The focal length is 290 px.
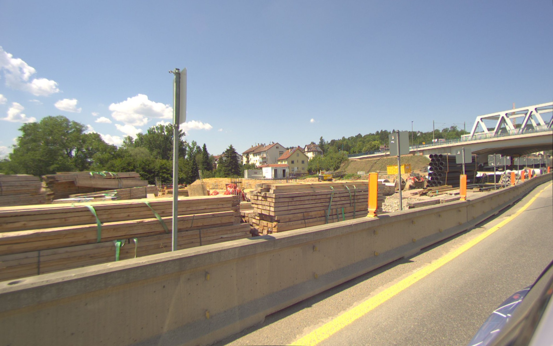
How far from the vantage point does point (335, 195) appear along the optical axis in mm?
9083

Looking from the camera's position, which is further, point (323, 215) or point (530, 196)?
point (530, 196)

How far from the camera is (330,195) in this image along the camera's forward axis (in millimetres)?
8915

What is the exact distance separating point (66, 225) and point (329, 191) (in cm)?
661

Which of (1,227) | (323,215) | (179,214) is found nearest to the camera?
(1,227)

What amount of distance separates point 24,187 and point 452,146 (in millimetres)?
86302

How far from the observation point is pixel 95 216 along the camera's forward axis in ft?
16.5

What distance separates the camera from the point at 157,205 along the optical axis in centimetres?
565

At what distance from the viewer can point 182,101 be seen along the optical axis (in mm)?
2854

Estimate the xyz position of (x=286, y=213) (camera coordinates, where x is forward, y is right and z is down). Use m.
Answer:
(7.85, 0.39, 1.16)

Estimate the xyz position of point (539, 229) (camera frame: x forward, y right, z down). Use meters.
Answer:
(7.67, 7.17, 1.54)

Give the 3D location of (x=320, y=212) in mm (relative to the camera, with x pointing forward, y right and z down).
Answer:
(8719, 1471, 1257)

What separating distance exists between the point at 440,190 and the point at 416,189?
220 cm

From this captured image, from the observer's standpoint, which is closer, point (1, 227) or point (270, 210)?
point (1, 227)

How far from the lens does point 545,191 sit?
18.9m

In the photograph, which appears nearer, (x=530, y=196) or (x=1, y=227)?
(x=1, y=227)

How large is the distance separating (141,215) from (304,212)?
14.6ft

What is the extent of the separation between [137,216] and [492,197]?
11485mm

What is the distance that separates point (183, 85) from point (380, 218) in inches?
368

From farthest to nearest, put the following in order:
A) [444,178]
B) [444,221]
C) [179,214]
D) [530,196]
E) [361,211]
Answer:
[444,178] → [530,196] → [361,211] → [444,221] → [179,214]

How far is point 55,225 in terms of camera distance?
4.75 meters

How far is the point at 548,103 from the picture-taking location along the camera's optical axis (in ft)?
227

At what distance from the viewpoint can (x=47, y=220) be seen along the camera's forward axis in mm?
4676
